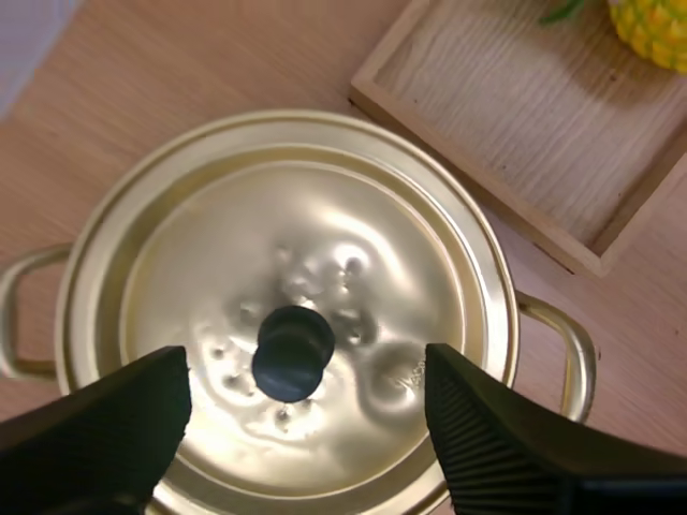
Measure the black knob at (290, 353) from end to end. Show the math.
Real size ≈ 3.3 cm
Opposite edges: (273, 398), (308, 309)
Size in pixels = √((308 − 273)² + (398 − 309)²) = 96 px
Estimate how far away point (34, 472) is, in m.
0.063
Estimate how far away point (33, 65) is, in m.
0.224
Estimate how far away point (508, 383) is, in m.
0.161
